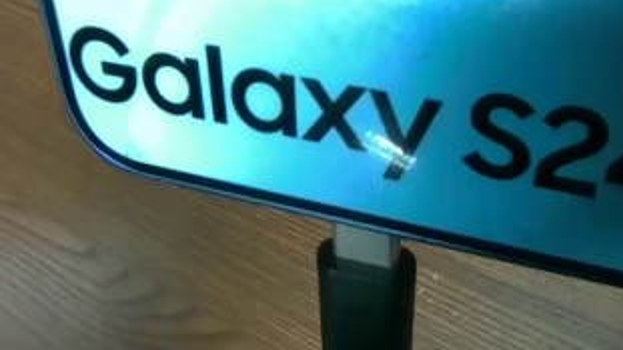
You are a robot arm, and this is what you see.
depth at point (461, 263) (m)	0.308
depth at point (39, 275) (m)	0.489
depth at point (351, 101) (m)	0.061
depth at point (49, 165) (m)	0.484
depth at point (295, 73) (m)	0.062
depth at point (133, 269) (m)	0.434
